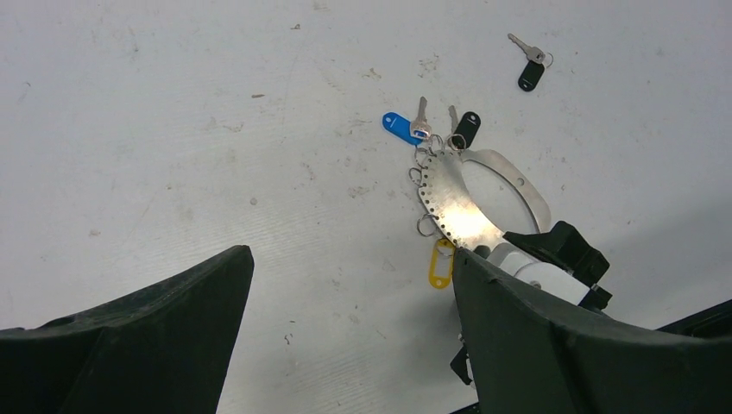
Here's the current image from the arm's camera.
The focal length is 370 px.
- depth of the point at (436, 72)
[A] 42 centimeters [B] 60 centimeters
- A
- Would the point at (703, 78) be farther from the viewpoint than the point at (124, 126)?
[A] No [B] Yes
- B
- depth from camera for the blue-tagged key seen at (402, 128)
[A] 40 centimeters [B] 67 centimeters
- A
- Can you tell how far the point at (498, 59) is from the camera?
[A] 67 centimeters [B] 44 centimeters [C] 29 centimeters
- B
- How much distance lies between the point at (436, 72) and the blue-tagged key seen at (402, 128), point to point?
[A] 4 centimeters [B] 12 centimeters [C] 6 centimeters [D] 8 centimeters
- D
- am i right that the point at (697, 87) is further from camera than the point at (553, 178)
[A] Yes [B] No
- A
